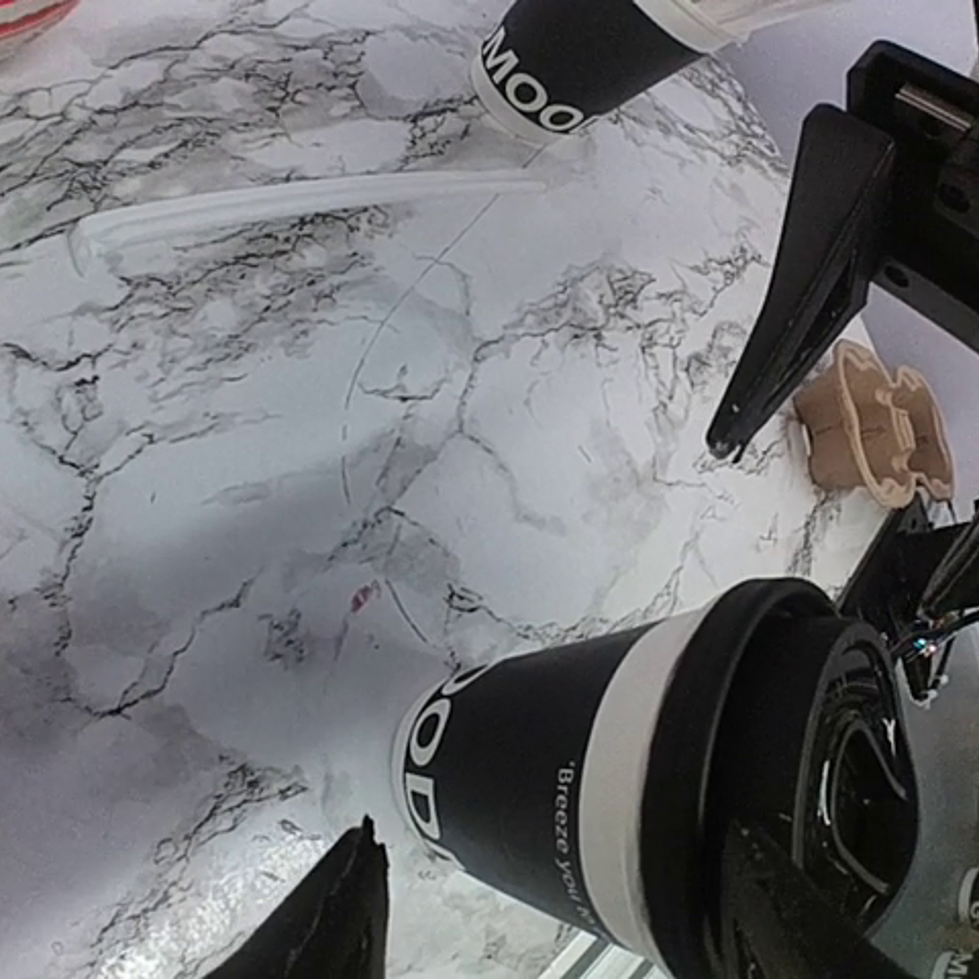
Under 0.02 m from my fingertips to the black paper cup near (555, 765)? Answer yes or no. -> No
